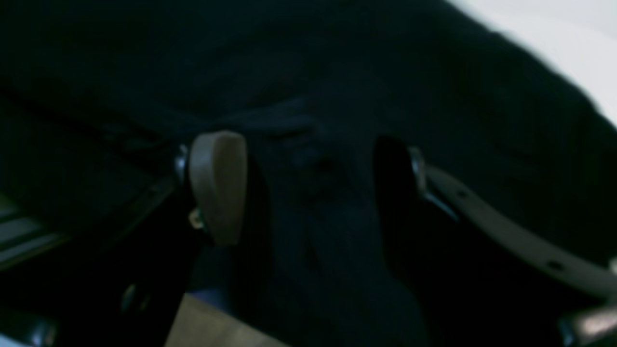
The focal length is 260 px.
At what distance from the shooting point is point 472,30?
0.154 meters

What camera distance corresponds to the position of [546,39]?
6.19 inches

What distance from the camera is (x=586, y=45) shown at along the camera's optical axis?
0.519 feet

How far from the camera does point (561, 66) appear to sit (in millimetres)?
158

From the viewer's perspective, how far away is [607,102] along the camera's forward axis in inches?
6.29

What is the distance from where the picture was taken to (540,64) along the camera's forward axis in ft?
0.511

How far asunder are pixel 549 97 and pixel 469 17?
0.221ft

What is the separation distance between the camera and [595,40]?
0.158 metres

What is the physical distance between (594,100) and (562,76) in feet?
0.082

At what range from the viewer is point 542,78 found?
6.11 inches

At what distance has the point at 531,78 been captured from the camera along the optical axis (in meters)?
0.155

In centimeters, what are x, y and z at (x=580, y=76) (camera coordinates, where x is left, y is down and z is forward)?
(-16.6, -6.0, 15.9)

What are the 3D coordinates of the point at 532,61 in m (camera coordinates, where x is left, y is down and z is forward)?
(-0.133, -0.067, 0.156)

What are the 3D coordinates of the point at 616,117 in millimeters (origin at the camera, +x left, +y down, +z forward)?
(-191, -35, 160)
